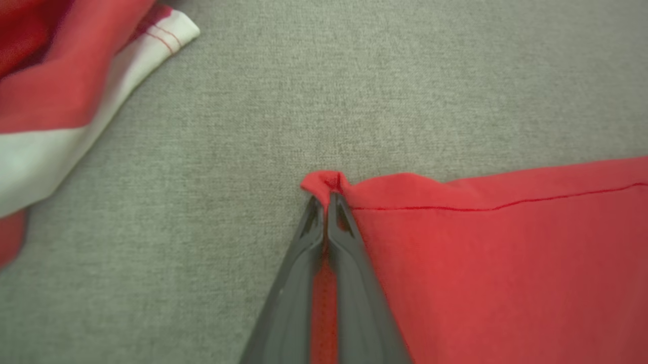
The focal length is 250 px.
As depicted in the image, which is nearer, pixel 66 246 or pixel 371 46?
pixel 66 246

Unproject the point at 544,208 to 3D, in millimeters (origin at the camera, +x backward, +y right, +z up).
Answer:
(-97, 90, -13)

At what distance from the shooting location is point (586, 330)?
87 millimetres

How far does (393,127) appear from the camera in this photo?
0.10 meters

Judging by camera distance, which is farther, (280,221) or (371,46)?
(371,46)

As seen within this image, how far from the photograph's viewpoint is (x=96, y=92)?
8.0 cm

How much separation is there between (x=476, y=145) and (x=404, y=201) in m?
0.04

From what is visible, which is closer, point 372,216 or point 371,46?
point 372,216

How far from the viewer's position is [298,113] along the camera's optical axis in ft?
0.33

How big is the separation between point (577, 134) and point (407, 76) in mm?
81

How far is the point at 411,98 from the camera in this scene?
0.344ft

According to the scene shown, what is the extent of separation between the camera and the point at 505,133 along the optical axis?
0.10 meters

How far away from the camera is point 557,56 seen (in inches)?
4.70

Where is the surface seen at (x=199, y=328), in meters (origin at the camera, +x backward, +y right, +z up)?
(-0.078, -0.040, -0.050)

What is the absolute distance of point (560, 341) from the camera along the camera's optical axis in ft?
0.28

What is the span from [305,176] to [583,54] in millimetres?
161

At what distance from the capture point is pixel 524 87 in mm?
111

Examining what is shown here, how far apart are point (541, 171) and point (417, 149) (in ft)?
0.18

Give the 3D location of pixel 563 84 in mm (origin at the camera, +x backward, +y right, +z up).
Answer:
(-114, 116, 44)

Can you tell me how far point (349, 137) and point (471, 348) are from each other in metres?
0.09

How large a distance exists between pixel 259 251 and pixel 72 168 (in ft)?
0.24
